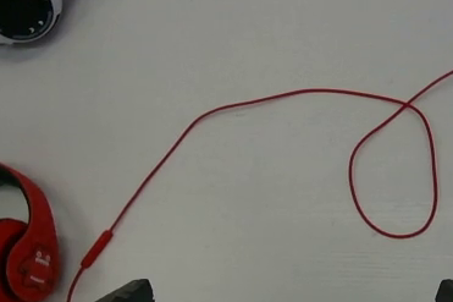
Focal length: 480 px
### Relative to my fingertips, how far to the side is the headphones located at column 6, row 267 (metres)? Round it.
left by 0.25

### Estimate how much forward motion is left before the fingertips come level with the headphones located at column 6, row 267. In metres, please. Round it. Leave out the unit.
0.16

